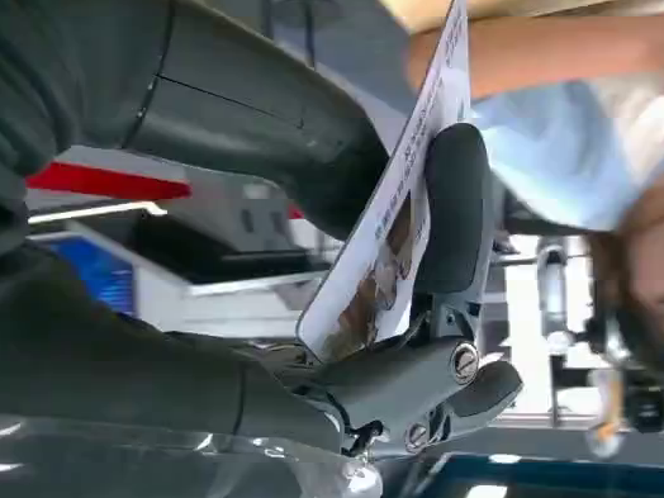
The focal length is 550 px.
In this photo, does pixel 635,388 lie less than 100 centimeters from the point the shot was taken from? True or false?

false

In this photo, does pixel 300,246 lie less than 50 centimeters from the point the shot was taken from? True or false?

false

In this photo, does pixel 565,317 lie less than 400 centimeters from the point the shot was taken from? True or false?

true

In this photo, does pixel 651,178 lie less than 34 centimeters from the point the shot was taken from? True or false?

false

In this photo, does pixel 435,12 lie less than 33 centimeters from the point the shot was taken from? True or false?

false

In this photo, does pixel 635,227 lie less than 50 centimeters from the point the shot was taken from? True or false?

false

